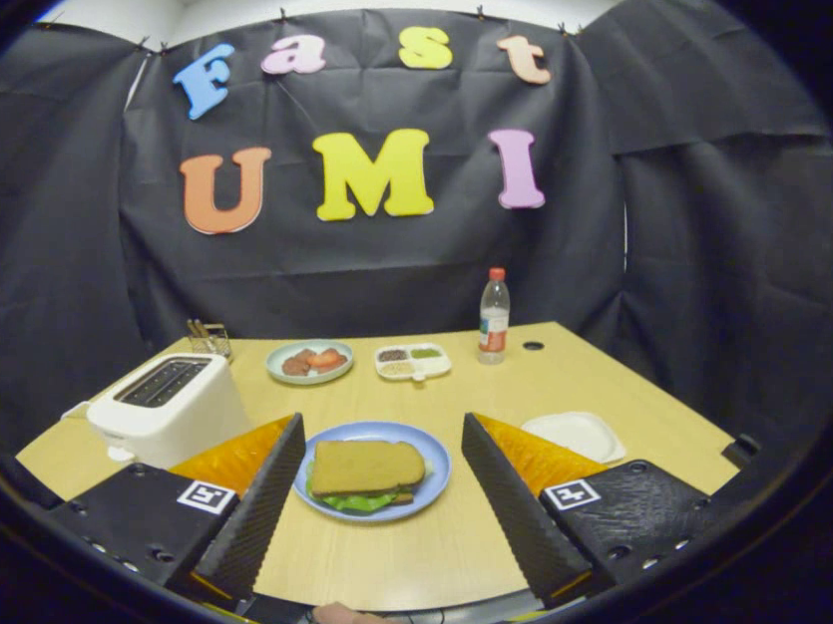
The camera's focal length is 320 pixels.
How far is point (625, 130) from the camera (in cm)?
75.9
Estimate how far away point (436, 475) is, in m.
0.314
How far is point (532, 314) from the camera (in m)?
1.016
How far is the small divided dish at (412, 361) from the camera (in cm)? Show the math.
Real size ≈ 16.7 cm
Edge pixels: (375, 365), (450, 359)
Apparent size = √((450 − 375)² + (365 − 359)²) = 75 px
Distance = focal length × real size / apparent size = 320 × 16.7 / 75 = 71.3 cm
